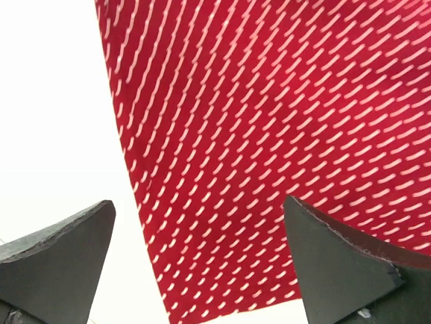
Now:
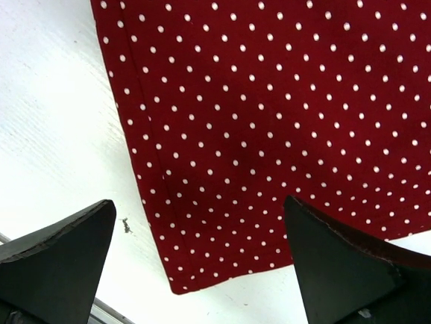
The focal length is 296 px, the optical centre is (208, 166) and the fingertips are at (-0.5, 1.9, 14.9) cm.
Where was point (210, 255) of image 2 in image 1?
[200, 295]
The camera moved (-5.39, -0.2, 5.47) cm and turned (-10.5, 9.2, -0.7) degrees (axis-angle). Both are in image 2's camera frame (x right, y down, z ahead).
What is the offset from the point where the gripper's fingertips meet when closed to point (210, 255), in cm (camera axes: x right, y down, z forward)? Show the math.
Same point in image 1: (200, 295)
Lens distortion: small
Corrected for the turn = (200, 295) rotated by (10.5, -9.2, 0.7) degrees = (152, 236)
Shift in x = 152 − 210 = -58 px
Pixels from centre = 152 − 208 = -56 px
Depth = (focal length × move right − pixels from centre × move ahead) / shift = (296 × (-5.39) − (-56) × 5.47) / (-58) = (-1595.44 − (-306.32)) / (-58) = -1289.12 / (-58) = 22.2 cm
Right of the camera = (x − centre x) × depth / focal length = (210 − 208) × 22.2 / 296 = 0.1 cm
Down from the camera = (y − centre y) × depth / focal length = (255 − 166) × 22.2 / 296 = 6.7 cm
Offset = (right, down, depth) − fingertips = (0.1, 6.7, 22.2) − (-0.5, 1.9, 14.9) = (0.6, 4.8, 7.3) cm
Would closing now pinch that exact spot? no
